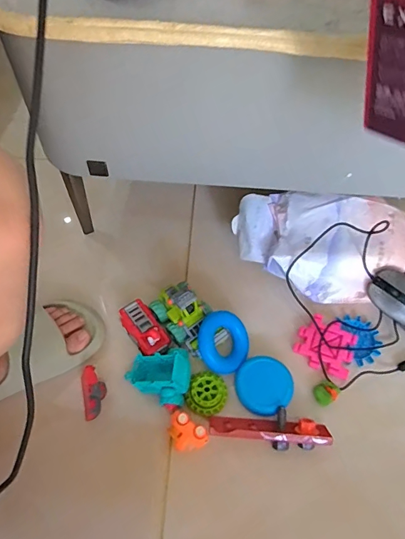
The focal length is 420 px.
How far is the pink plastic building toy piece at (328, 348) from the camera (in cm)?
60.9
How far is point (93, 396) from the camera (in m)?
0.55
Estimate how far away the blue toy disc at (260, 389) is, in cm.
57.3
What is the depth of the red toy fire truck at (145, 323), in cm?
61.1
